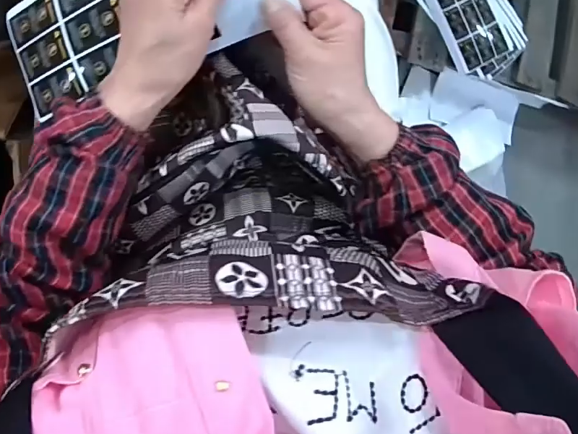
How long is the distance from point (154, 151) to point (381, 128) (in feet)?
0.573

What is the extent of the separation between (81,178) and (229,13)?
145 mm

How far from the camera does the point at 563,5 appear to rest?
690mm

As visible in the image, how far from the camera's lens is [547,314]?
0.186m

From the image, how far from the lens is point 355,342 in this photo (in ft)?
0.623

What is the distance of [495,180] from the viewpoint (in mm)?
874

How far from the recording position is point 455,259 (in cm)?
23.2

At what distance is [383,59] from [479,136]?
545mm

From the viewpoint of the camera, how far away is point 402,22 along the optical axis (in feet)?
2.152

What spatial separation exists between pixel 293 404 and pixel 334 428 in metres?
0.019

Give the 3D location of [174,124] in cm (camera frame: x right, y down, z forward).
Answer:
(-9.1, -7.5, 34.5)

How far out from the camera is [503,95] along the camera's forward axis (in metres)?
0.818

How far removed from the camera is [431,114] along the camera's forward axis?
79.8 centimetres

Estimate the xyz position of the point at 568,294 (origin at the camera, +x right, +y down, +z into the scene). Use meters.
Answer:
(0.148, 0.042, 0.199)

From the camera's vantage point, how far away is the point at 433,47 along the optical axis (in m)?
0.675

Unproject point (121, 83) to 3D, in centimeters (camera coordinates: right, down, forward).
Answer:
(-9.6, -7.7, 23.7)
